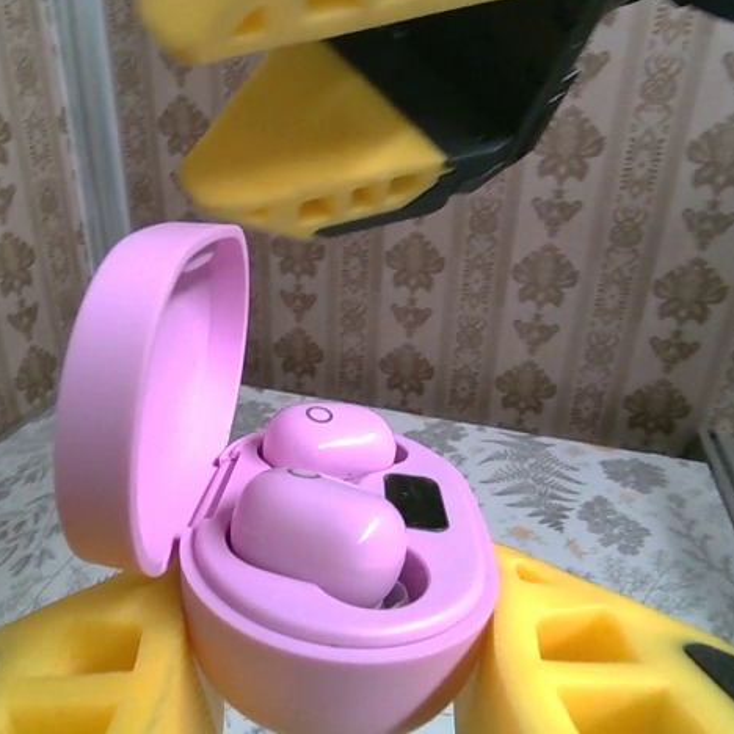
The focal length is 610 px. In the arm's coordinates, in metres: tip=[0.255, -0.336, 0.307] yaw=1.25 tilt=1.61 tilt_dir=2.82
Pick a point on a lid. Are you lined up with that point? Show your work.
Lid: at (159, 301)
Going straight down, the gripper lands at: (335, 582)
Gap right in the picture ≈ -0.016 m
Gap up in the picture ≈ -0.017 m (measured parallel to the ground, though from here the point appears above the landing spot)
Picture right, in the arm's axes = (cos(yaw), sin(yaw)) = (cos(1.25), sin(1.25)) = (0.315, 0.949)
Picture up, in the arm's axes = (-sin(yaw), cos(yaw)) = (-0.949, 0.315)
Move = gap right * picture right + gap up * picture up = -0.016 * (0.315, 0.949) + (-0.017) * (-0.949, 0.315) = (0.011, -0.021) m
Target = tip + move = (0.255, -0.336) + (0.011, -0.021) = (0.266, -0.357) m
Length of the move = sqrt(0.011^2 + (-0.021)^2) = 0.024 m
Lined up (within 0.02 m)? 0.024 >= 0.02, so no
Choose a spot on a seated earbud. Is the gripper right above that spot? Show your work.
Seated earbud: at (306, 526)
Going straight down, the gripper lands at: (335, 582)
Gap right in the picture ≈ -0.003 m
Gap up in the picture ≈ -0.018 m (measured parallel to the ground, though from here the point appears above the landing spot)
Picture right, in the arm's axes = (cos(yaw), sin(yaw)) = (cos(1.25), sin(1.25)) = (0.315, 0.949)
Picture up, in the arm's axes = (-sin(yaw), cos(yaw)) = (-0.949, 0.315)
Move = gap right * picture right + gap up * picture up = -0.003 * (0.315, 0.949) + (-0.018) * (-0.949, 0.315) = (0.016, -0.009) m
Target = tip + move = (0.255, -0.336) + (0.016, -0.009) = (0.271, -0.345) m
Length of the move = sqrt(0.016^2 + (-0.009)^2) = 0.018 m
Lined up (within 0.02 m)? 0.018 < 0.02, so yes
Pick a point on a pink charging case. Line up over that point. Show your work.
Pink charging case: at (190, 301)
Going straight down, the gripper lands at: (335, 582)
Gap right in the picture ≈ -0.021 m
Gap up in the picture ≈ 0.016 m
Picture right, in the arm's axes = (cos(yaw), sin(yaw)) = (cos(1.25), sin(1.25)) = (0.315, 0.949)
Picture up, in the arm's axes = (-sin(yaw), cos(yaw)) = (-0.949, 0.315)
Move = gap right * picture right + gap up * picture up = -0.021 * (0.315, 0.949) + 0.016 * (-0.949, 0.315) = (-0.022, -0.015) m
Target = tip + move = (0.255, -0.336) + (-0.022, -0.015) = (0.233, -0.351) m
Length of the move = sqrt((-0.022)^2 + (-0.015)^2) = 0.027 m
Lined up already (within 0.02 m)? 0.027 >= 0.02, so no
